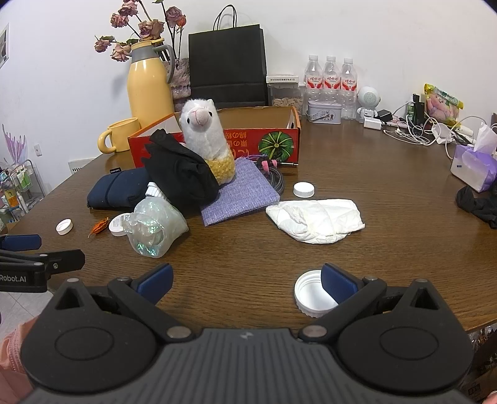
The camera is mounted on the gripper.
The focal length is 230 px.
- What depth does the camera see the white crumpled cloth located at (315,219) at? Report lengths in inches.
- 9.7 in.
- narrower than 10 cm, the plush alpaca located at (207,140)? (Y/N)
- Y.
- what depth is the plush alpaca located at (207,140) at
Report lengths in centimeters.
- 26.8 cm.
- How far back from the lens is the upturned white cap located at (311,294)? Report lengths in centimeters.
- 17.3 cm.
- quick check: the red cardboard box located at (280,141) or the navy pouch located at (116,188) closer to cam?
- The navy pouch.
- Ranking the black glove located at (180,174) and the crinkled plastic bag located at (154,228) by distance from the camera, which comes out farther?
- The black glove.
